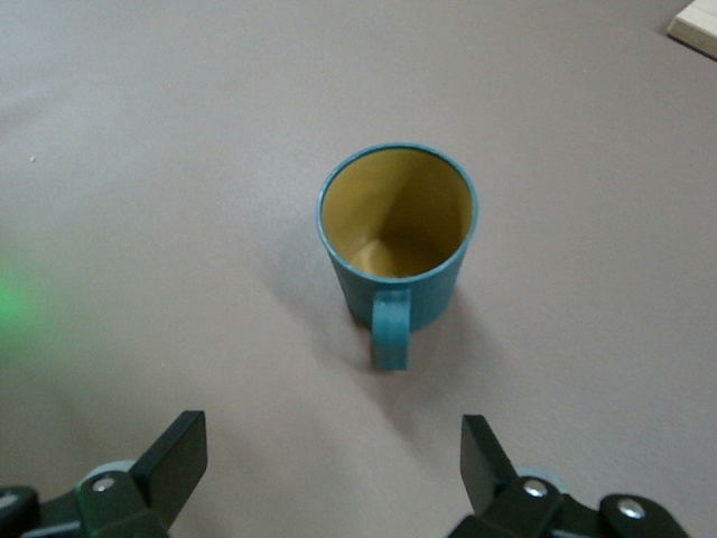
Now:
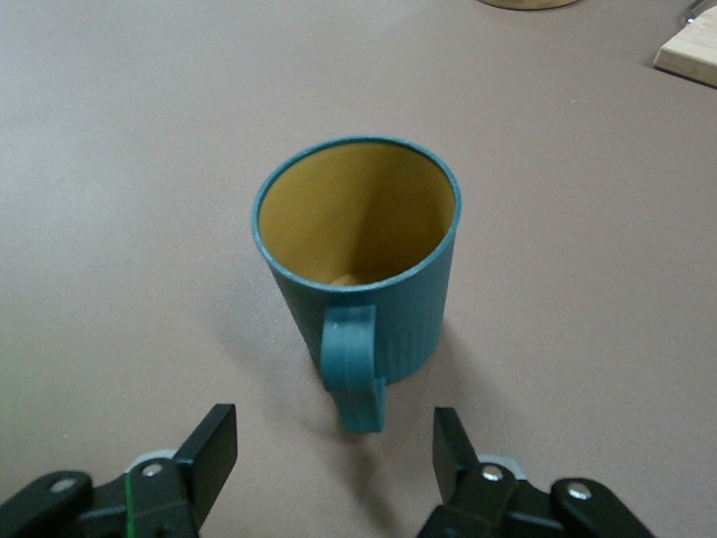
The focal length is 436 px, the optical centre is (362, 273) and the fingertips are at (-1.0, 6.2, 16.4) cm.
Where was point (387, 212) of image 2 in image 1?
[414, 196]
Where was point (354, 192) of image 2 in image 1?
[389, 182]
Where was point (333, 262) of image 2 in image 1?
[367, 232]
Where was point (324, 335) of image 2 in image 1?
[374, 311]
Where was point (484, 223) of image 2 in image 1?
[494, 195]
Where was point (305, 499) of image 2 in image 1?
[348, 414]
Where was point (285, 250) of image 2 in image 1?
[334, 229]
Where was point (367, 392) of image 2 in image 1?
[402, 351]
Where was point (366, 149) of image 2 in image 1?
[402, 154]
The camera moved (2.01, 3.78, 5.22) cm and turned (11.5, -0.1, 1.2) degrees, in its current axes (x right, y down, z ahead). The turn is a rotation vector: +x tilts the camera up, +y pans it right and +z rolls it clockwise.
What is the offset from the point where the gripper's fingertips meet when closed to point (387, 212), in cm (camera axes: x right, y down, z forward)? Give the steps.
Match in image 1: (414, 196)
Lens distortion: small
With the camera's turn undone = (414, 196) rotated by (-11.5, 0.1, -1.2) degrees = (413, 283)
Disparity in y = 283 − 212 = 71 px
Pixels from centre = 283 − 273 = 10 px
Depth = (focal length × move down − pixels from centre × move ahead) ÷ disparity = (436 × 3.78 − 10 × 5.22) ÷ 71 = (1648.08 − 52.2) ÷ 71 = 1595.88 ÷ 71 = 22.5 cm
Right of the camera = (x − centre x) × depth ÷ focal length = (387 − 362) × 22.5 ÷ 436 = 1.3 cm
Down from the camera = (y − centre y) × depth ÷ focal length = (212 − 273) × 22.5 ÷ 436 = -3.1 cm
Offset = (right, down, depth) − fingertips = (1.3, -3.1, 22.5) − (-1.0, 6.2, 16.4) = (2.3, -9.3, 6.1) cm
Is that point where the fingertips would close? no
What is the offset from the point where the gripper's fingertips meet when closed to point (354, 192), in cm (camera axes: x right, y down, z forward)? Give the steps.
Match in image 1: (389, 182)
Lens distortion: small
With the camera's turn undone = (389, 182) rotated by (-11.5, 0.1, -1.2) degrees = (388, 270)
Disparity in y = 270 − 192 = 78 px
Pixels from centre = 270 − 273 = -3 px
Depth = (focal length × move down − pixels from centre × move ahead) ÷ disparity = (436 × 3.78 − (-3) × 5.22) ÷ 78 = (1648.08 − (-15.66)) ÷ 78 = 1663.74 ÷ 78 = 21.3 cm
Right of the camera = (x − centre x) × depth ÷ focal length = (354 − 362) × 21.3 ÷ 436 = -0.4 cm
Down from the camera = (y − centre y) × depth ÷ focal length = (192 − 273) × 21.3 ÷ 436 = -4.0 cm
Offset = (right, down, depth) − fingertips = (-0.4, -4.0, 21.3) − (-1.0, 6.2, 16.4) = (0.6, -10.2, 4.9) cm
Is that point where the fingertips would close? no
